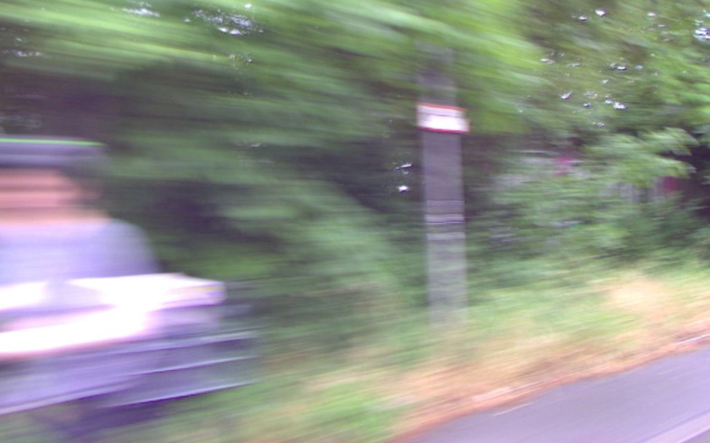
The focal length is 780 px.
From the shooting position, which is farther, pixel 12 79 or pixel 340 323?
pixel 340 323

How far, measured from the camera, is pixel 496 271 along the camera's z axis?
8.75 m

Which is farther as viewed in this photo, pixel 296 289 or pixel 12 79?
pixel 296 289

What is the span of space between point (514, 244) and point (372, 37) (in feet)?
15.5

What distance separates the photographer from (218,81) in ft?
17.5

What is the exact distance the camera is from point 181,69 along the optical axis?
16.6ft

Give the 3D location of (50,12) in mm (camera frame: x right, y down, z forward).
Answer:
(-1340, -893, 3265)

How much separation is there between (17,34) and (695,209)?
1752 centimetres

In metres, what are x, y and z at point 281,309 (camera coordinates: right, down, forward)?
(-0.59, 0.67, 6.17)

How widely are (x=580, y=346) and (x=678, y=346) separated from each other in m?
1.95

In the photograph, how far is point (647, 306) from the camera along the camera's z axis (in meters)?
9.41

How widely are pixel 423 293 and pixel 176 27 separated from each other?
4468 millimetres

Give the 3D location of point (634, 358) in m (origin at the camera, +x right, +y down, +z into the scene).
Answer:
(2.60, 1.25, 8.04)

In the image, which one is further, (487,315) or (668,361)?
(668,361)

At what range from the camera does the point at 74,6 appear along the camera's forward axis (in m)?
3.30

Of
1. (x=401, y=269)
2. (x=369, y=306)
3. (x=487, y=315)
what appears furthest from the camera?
(x=401, y=269)

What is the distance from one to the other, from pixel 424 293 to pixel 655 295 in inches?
137

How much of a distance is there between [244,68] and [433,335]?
283 centimetres

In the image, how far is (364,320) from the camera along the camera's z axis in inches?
234

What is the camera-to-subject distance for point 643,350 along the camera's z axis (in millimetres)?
8340

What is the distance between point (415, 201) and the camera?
8893 mm

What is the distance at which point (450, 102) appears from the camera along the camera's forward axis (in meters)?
6.58

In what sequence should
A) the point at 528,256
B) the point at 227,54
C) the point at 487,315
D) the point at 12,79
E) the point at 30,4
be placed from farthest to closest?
1. the point at 528,256
2. the point at 487,315
3. the point at 227,54
4. the point at 12,79
5. the point at 30,4
